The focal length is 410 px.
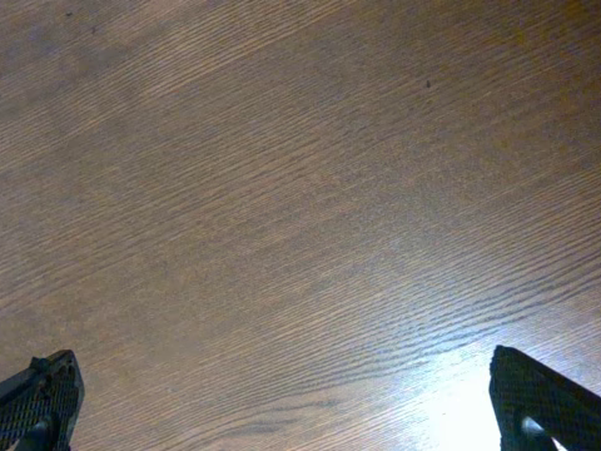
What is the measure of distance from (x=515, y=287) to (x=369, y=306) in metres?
0.11

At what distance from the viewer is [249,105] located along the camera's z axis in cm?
31.1

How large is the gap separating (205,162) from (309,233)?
0.319 feet

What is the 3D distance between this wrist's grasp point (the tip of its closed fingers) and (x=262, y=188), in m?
0.23

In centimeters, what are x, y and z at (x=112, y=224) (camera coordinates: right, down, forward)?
(-14.7, 0.0, 30.8)

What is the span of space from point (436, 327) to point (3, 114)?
14.86 inches

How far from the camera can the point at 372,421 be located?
0.32 meters

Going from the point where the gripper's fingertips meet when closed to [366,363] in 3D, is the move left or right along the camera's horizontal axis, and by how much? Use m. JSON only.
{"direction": "right", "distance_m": 0.056}

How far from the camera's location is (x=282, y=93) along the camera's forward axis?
0.31 meters

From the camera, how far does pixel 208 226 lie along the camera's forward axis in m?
0.31

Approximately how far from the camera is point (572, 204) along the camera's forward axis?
0.32 metres

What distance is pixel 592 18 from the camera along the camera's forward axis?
1.047ft

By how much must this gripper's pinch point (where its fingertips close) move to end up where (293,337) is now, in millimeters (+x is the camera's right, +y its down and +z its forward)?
(0, 52, 218)

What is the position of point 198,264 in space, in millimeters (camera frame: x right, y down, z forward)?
(-79, 31, 310)

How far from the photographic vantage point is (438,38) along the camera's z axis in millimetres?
315

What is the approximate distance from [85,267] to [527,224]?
34.2cm

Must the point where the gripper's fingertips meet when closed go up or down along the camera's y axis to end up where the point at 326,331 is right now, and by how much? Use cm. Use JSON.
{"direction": "down", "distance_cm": 4.7}

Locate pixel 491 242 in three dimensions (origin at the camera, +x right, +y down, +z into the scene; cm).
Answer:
(14.4, 1.3, 31.7)

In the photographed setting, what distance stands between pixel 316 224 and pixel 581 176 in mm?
205

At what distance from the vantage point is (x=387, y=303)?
0.32 meters

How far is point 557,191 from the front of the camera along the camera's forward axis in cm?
31.9

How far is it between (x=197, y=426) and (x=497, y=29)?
1.257 feet
